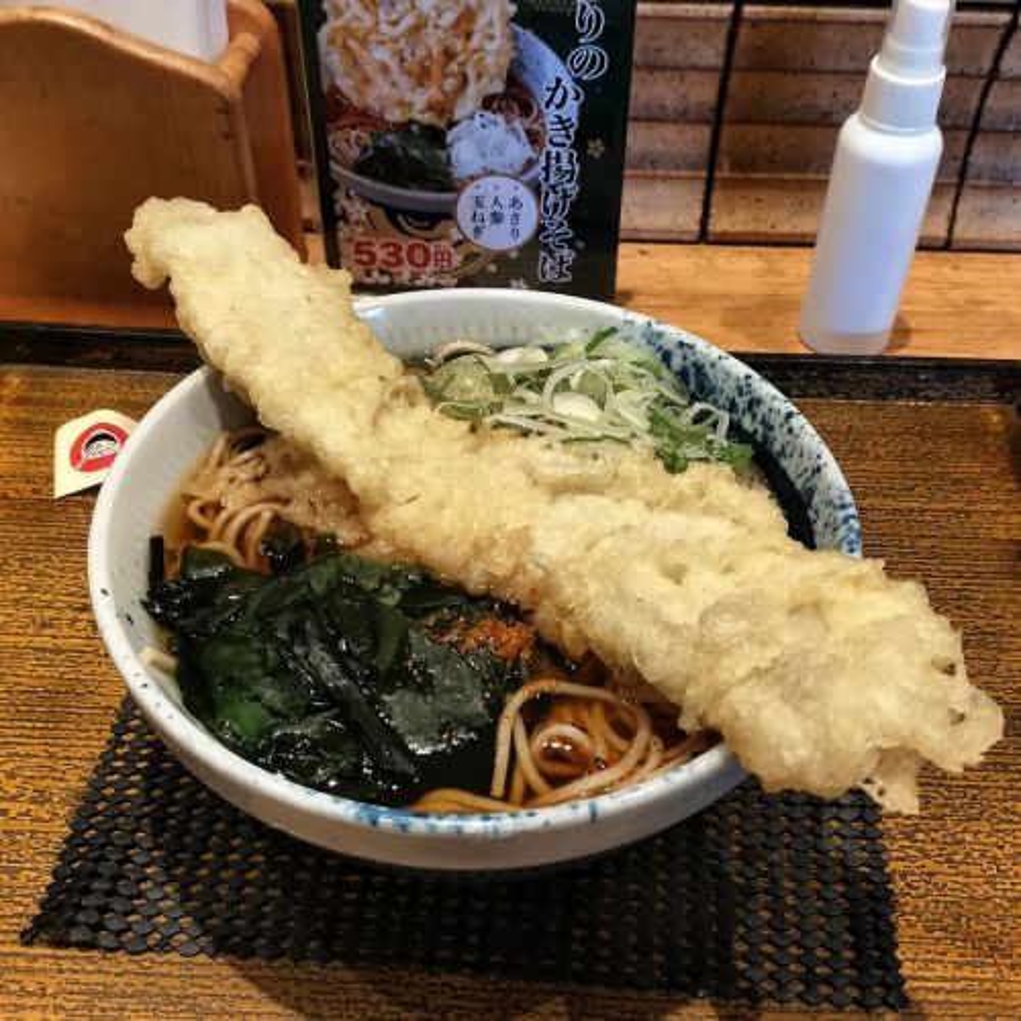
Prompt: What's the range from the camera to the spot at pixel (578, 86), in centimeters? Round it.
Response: About 54 centimeters from the camera.

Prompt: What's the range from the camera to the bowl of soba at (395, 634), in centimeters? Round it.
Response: About 43 centimeters from the camera.

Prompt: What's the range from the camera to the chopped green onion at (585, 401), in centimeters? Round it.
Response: About 48 centimeters from the camera.

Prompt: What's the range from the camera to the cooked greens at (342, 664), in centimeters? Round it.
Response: About 42 centimeters from the camera.

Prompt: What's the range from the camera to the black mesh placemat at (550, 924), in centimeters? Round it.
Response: About 40 centimeters from the camera.

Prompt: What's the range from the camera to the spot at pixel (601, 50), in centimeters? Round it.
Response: About 53 centimeters from the camera.

